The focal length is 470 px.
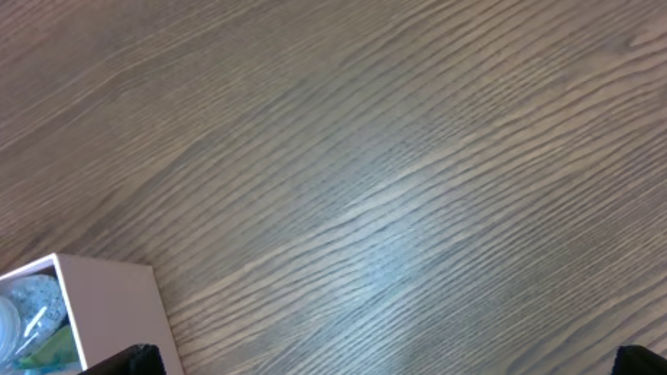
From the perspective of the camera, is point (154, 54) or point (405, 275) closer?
point (405, 275)

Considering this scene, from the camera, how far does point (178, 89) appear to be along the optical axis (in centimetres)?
44.3

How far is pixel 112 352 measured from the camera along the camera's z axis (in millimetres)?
309

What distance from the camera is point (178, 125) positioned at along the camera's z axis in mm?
433

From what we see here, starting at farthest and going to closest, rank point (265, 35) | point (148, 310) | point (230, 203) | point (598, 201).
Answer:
point (265, 35)
point (230, 203)
point (148, 310)
point (598, 201)

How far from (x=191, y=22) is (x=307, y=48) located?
11.8cm

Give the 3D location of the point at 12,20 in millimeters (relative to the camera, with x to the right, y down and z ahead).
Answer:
(-317, -165, 501)

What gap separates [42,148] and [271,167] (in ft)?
0.722

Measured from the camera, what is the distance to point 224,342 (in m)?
0.376

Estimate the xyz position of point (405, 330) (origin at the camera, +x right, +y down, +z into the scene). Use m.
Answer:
(0.055, 0.109, 0.350)

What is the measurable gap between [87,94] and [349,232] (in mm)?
283

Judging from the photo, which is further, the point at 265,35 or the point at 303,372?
the point at 265,35

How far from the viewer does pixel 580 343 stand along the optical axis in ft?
1.056

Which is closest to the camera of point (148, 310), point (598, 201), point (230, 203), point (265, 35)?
point (598, 201)

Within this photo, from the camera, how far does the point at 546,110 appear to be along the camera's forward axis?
370mm

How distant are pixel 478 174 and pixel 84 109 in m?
0.361

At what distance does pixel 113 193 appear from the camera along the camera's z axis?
1.410 feet

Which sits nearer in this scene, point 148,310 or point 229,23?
point 148,310

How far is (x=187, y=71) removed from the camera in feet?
1.463

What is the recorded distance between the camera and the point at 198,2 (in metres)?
0.463

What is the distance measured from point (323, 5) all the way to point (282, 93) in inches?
3.62

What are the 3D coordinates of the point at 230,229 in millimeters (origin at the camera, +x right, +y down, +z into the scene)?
(-84, 35, 399)

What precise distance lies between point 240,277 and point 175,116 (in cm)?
15.9
